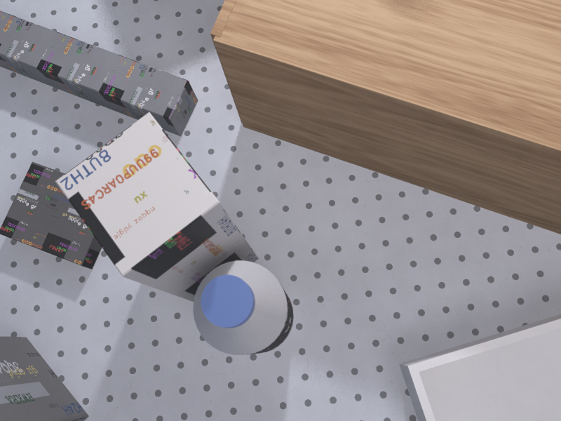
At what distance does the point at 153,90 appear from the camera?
0.514 m

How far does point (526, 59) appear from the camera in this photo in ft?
1.229

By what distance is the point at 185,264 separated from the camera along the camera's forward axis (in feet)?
1.222

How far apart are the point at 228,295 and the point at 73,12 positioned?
396 millimetres

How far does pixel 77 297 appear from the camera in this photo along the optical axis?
0.522 m

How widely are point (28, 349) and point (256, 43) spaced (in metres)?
0.324

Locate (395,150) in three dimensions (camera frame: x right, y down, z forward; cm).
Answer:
(9.1, -4.7, 46.2)

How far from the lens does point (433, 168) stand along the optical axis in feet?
1.538

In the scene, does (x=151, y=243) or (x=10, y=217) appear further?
(x=10, y=217)

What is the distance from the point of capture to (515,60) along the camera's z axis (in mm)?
375

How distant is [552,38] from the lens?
1.236ft

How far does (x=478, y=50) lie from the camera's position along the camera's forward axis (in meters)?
0.378

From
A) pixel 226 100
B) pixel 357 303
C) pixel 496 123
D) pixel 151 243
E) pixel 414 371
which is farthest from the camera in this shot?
pixel 226 100

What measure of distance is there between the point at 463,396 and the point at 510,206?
6.35 inches

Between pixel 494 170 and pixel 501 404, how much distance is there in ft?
0.640

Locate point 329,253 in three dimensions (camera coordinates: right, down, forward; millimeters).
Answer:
(43, 38, 516)

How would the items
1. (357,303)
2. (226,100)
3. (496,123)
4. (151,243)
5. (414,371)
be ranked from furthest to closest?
(226,100)
(357,303)
(414,371)
(496,123)
(151,243)

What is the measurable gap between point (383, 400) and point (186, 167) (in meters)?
0.280

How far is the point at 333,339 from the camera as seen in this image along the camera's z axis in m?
0.499

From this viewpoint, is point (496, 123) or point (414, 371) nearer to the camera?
point (496, 123)

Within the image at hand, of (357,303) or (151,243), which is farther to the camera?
(357,303)

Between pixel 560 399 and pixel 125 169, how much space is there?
389mm

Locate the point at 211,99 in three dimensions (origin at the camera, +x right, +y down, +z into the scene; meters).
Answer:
(-0.066, -0.105, 0.556)
